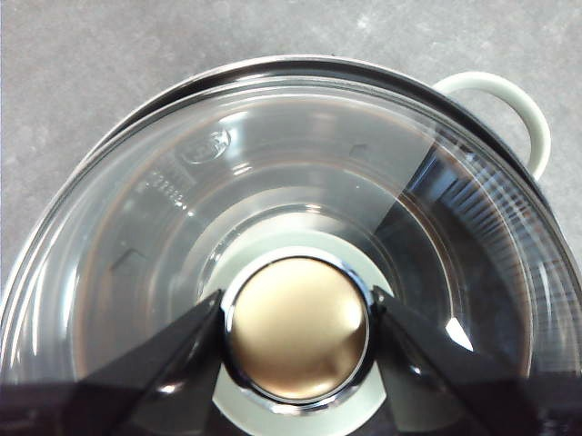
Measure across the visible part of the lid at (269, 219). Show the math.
Real span ≈ 20.0 cm
Edge pixels: (41, 223), (550, 216)
Span in pixels = √((550 − 41)² + (223 − 216)²) = 509 px
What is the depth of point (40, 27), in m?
0.37
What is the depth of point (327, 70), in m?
0.17
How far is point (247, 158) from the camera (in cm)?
17.9
